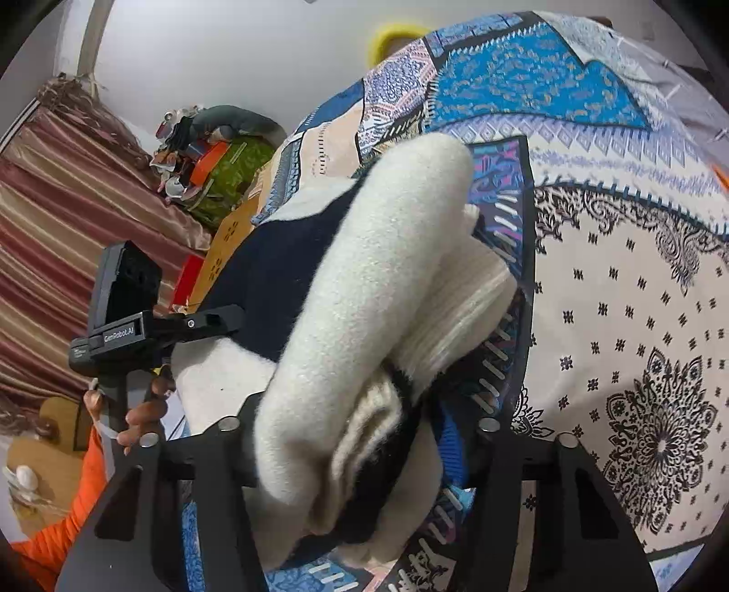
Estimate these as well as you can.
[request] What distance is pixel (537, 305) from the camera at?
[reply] Maybe 12 cm.
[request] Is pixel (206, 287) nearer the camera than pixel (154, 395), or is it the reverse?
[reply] Closer: pixel (154, 395)
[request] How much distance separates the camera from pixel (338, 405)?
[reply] It's roughly 8 cm from the lens.
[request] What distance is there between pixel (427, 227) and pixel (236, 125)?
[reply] ~168 cm
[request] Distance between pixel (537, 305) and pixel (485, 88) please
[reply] They're about 28 cm apart.
